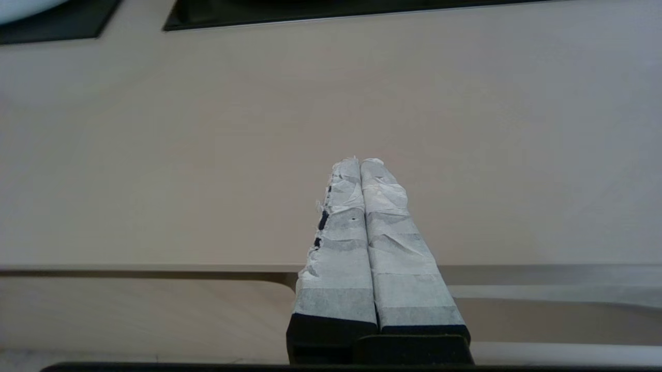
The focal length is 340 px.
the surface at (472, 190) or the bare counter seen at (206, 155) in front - The surface at (472, 190)
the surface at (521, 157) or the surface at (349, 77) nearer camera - The surface at (521, 157)
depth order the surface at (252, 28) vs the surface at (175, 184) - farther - The surface at (252, 28)
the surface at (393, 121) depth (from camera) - 29.0 centimetres
